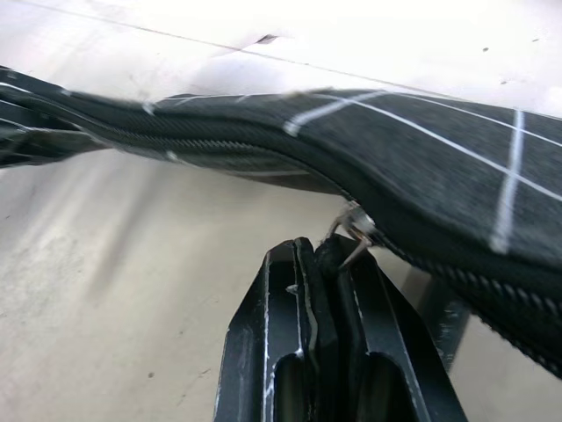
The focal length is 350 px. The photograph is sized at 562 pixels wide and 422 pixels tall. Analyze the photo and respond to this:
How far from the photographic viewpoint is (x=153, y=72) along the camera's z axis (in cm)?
22.3

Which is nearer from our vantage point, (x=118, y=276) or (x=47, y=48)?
(x=118, y=276)

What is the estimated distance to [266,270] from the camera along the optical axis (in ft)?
0.235

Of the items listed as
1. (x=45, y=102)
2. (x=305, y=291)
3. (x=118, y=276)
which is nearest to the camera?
(x=305, y=291)

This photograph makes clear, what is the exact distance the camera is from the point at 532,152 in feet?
0.227

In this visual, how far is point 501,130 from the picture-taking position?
75 millimetres

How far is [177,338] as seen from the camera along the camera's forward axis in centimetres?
13.6

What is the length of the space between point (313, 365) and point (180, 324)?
0.300 ft

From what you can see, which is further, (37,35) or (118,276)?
(37,35)

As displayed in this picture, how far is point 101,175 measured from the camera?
188 mm

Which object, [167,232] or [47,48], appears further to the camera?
[47,48]

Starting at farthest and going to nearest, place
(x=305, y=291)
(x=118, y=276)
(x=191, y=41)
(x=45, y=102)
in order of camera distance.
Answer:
(x=191, y=41), (x=118, y=276), (x=45, y=102), (x=305, y=291)

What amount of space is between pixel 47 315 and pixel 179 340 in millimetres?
72

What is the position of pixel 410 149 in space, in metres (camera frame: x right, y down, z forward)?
(0.027, -0.012, 0.068)

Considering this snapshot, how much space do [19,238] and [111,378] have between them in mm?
102

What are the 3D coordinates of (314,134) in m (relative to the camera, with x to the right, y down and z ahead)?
(0.008, -0.016, 0.071)

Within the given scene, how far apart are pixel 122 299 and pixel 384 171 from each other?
0.131 meters

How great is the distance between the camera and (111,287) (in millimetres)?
155

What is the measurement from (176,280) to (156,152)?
0.067 metres

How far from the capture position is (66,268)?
0.167 metres

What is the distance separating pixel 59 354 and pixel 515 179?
176mm

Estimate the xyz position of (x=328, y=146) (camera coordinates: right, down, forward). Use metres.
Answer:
(0.011, -0.013, 0.070)

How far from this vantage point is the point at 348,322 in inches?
2.47
